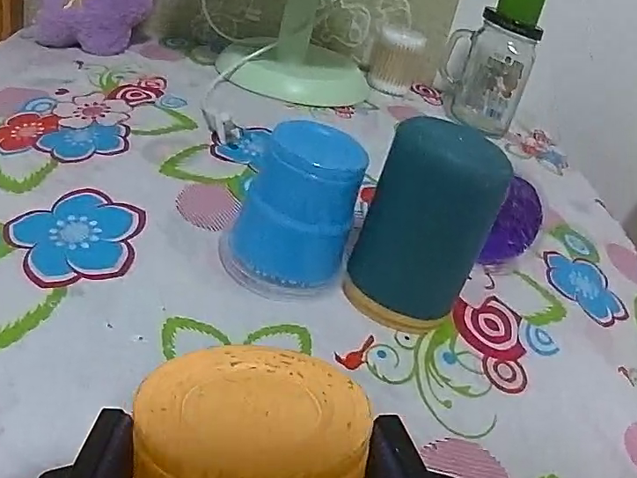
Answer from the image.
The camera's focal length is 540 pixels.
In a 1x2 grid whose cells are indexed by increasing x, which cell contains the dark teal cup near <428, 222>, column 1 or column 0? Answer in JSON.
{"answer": "column 1"}

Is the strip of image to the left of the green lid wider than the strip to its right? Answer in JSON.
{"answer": "yes"}

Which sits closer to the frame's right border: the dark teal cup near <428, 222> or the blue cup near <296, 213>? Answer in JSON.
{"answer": "the dark teal cup"}

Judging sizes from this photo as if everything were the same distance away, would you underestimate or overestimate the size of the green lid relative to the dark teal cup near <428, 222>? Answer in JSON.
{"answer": "underestimate"}

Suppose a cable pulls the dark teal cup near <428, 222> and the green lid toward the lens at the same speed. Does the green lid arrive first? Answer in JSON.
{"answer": "no"}

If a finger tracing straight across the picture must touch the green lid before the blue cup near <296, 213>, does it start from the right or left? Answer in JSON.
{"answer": "right"}

